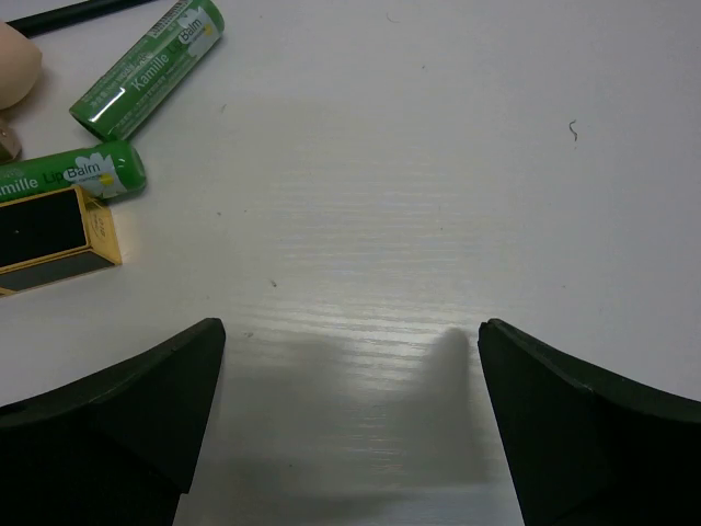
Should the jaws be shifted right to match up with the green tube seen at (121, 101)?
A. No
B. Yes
A
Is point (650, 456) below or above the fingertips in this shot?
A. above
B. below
B
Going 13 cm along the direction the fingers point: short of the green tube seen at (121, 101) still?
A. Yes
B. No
B
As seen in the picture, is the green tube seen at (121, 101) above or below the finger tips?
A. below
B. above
B
